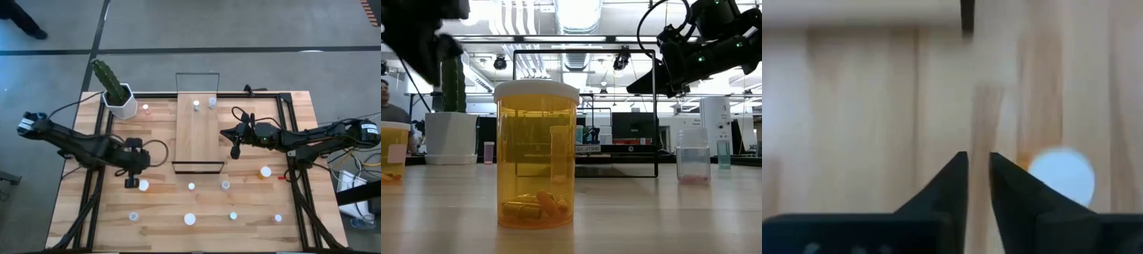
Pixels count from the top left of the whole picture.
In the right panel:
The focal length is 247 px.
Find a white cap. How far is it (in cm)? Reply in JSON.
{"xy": [1061, 175], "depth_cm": 17.4}
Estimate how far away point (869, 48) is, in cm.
25.1
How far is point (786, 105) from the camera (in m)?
0.25
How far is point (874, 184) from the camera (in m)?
0.24
